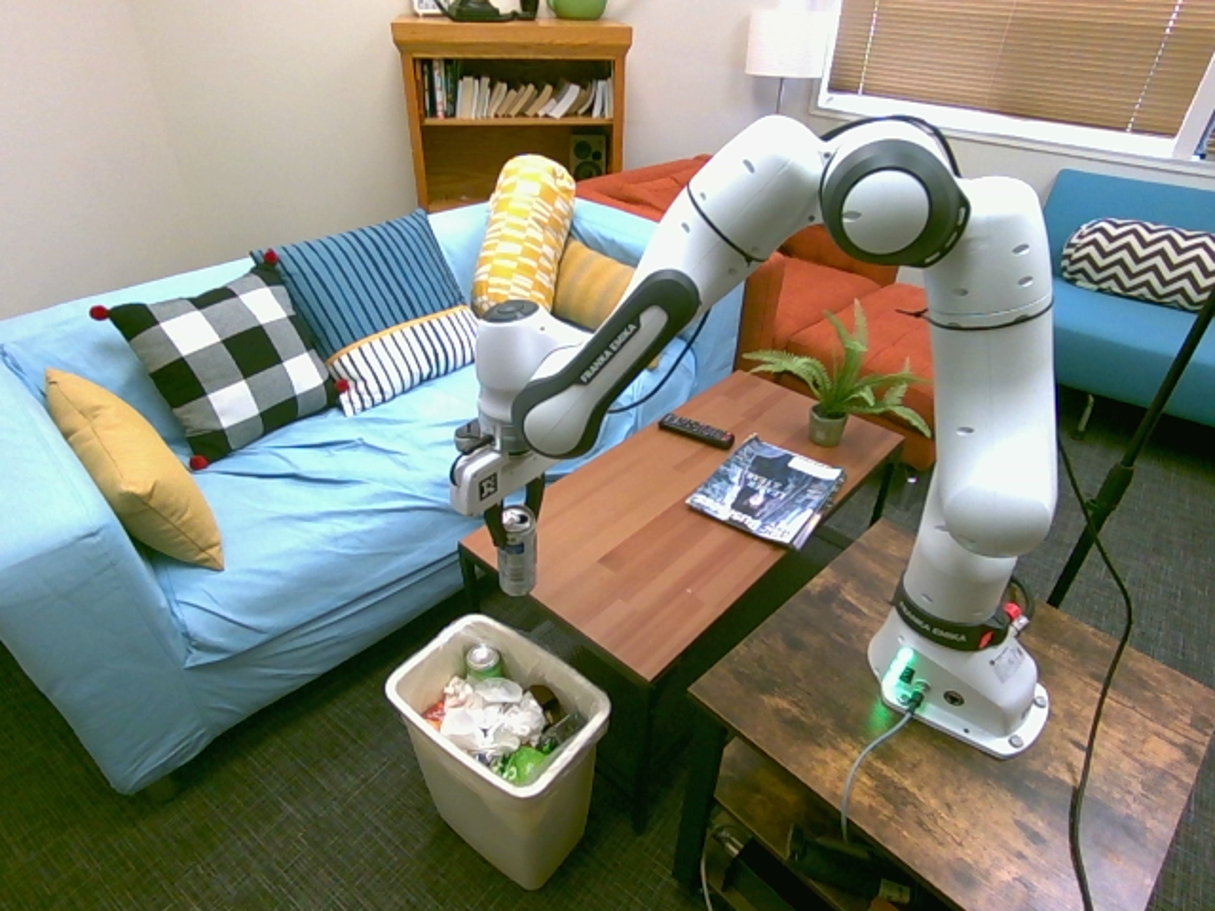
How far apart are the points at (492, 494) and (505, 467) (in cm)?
3.8
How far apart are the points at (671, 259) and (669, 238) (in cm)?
2.3
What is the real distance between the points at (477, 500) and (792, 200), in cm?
50.8
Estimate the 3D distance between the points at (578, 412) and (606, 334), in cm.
8.9
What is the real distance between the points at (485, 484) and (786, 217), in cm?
47.8
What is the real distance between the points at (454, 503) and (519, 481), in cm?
9.5
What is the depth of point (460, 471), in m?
0.922
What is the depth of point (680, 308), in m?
0.743
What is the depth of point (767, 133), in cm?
69.0
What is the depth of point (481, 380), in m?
0.903
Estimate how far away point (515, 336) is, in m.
0.861
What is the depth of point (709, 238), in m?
0.734
